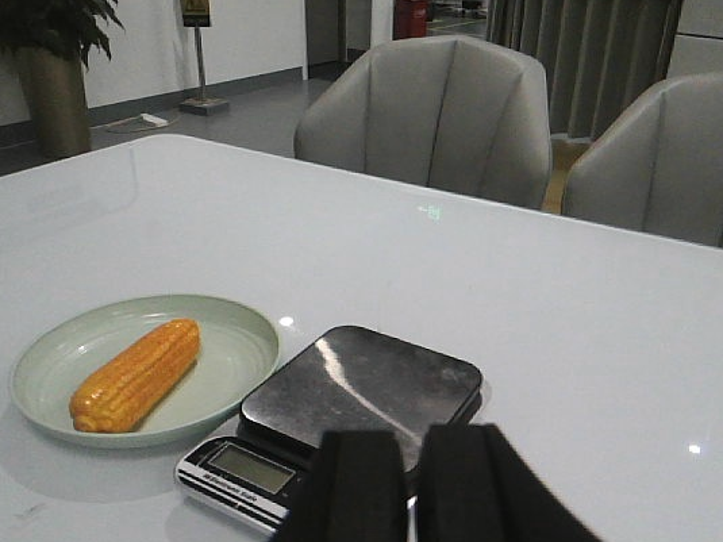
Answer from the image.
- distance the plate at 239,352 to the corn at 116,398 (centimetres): 13
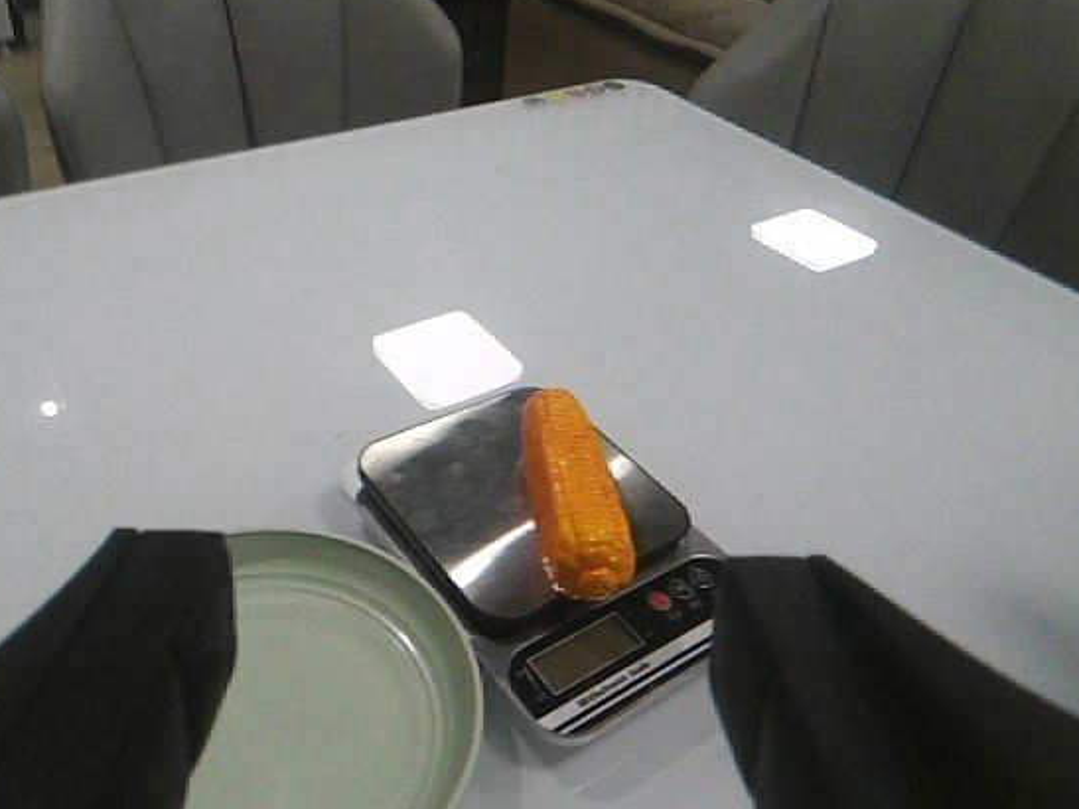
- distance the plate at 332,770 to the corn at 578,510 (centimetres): 15
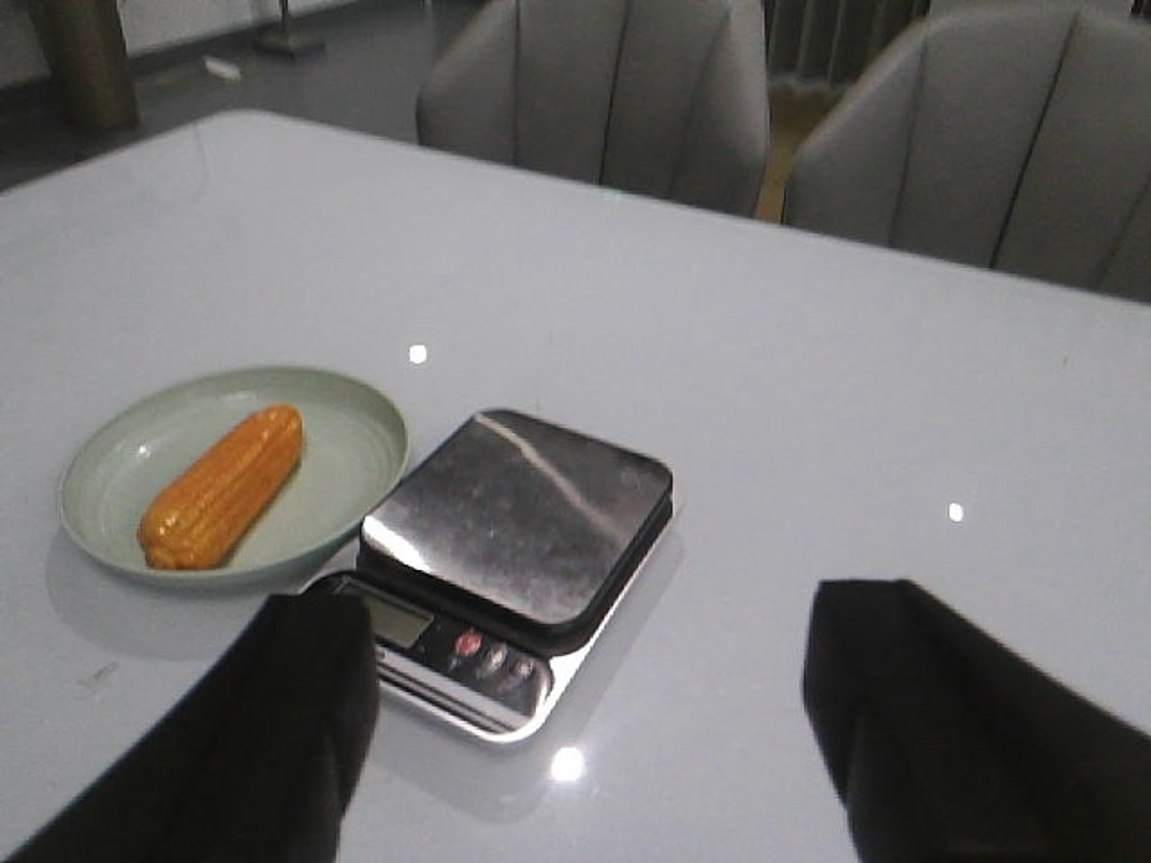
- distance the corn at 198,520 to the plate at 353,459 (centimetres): 12
